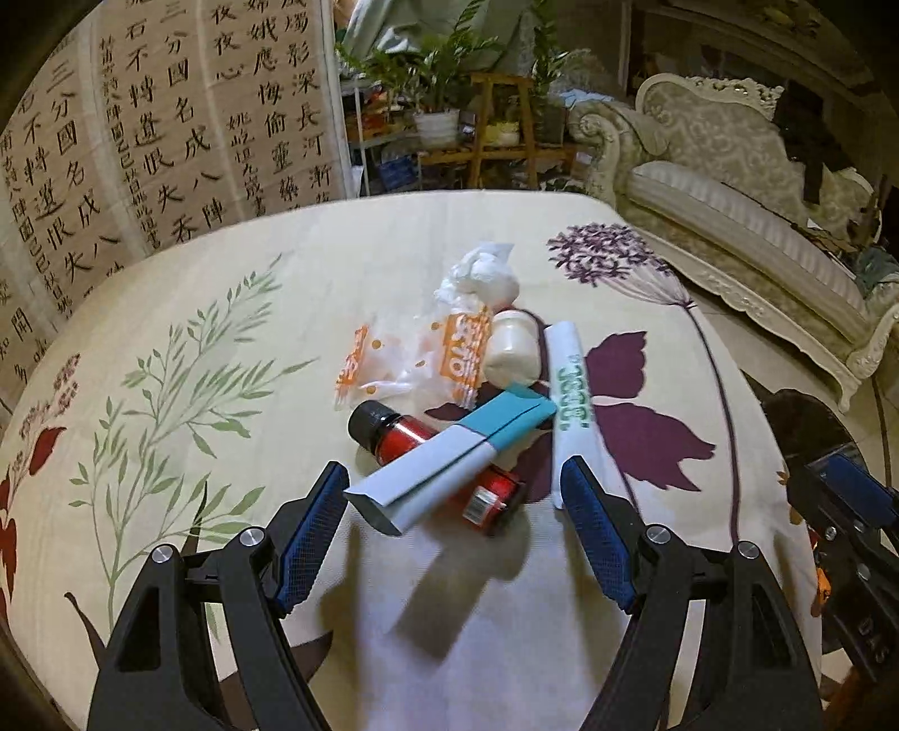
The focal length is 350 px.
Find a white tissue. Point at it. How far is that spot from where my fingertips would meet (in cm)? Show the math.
Where the fingertips would meet: at (453, 468), depth ≈ 13.1 cm
White tissue: at (485, 275), depth ≈ 16.2 cm
Forward = object depth − fingertip depth = 16.2 − 13.1 = 3.1 cm
Right of the fingertips ≈ 1.5 cm
Down from the fingertips ≈ -8.5 cm
Distance = √(forward² + right² + down²) = √(3.1² + 1.5² + (-8.5)²) = 9.2 cm
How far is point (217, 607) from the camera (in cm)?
9.1
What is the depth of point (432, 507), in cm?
8.9
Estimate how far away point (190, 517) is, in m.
0.115
